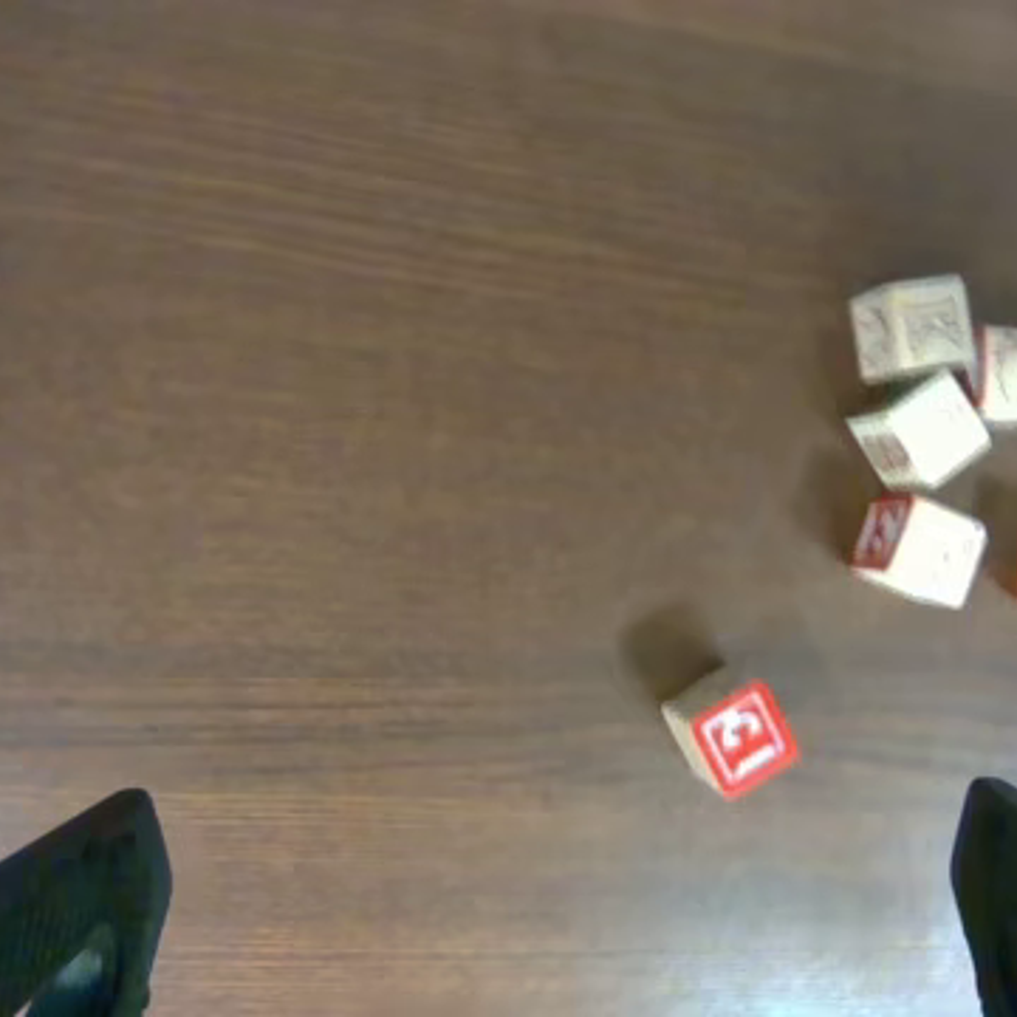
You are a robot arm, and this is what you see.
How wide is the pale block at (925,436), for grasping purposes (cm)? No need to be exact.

Around 4 centimetres

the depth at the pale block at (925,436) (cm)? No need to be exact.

Around 32 centimetres

